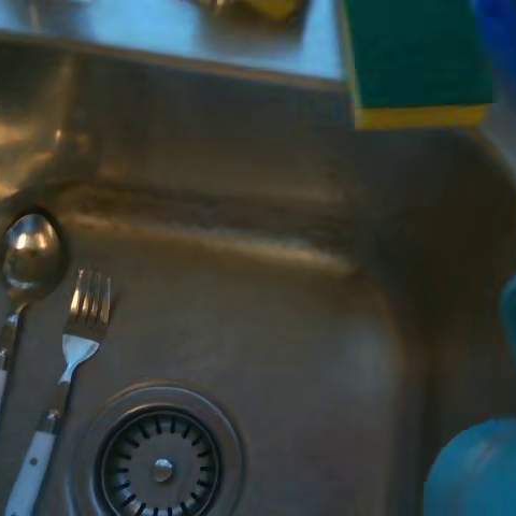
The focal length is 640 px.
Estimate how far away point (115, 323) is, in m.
0.411
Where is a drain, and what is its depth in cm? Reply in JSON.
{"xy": [160, 461], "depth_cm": 38.9}
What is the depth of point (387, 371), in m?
0.414
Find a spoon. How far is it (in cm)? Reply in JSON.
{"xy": [26, 280], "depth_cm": 40.9}
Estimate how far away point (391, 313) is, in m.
0.425
